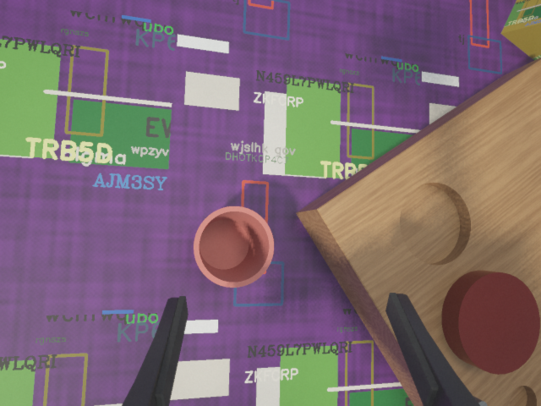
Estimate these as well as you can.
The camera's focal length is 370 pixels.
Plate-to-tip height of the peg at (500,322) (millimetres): 13 mm
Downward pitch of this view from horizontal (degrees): 75 deg
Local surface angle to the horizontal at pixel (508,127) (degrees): 0 deg
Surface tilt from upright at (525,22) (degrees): 23 deg
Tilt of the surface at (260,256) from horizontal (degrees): 87 deg
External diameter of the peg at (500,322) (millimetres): 53 mm
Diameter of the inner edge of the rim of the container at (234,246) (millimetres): 32 mm
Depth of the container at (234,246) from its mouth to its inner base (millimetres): 38 mm
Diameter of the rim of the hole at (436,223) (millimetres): 46 mm
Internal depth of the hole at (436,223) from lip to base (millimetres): 9 mm
